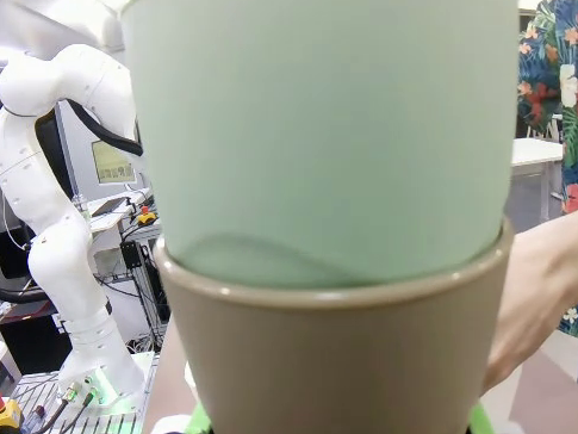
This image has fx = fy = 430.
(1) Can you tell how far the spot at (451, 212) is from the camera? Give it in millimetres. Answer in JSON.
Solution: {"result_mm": 62}
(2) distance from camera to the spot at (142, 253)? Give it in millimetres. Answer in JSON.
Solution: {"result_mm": 2362}
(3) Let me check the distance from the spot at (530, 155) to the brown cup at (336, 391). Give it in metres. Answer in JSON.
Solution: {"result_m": 2.160}
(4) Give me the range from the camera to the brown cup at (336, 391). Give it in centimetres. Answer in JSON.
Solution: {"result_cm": 6.6}
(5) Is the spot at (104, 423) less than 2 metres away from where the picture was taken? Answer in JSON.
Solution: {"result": true}
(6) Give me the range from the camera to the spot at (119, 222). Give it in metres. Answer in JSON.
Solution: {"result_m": 2.371}
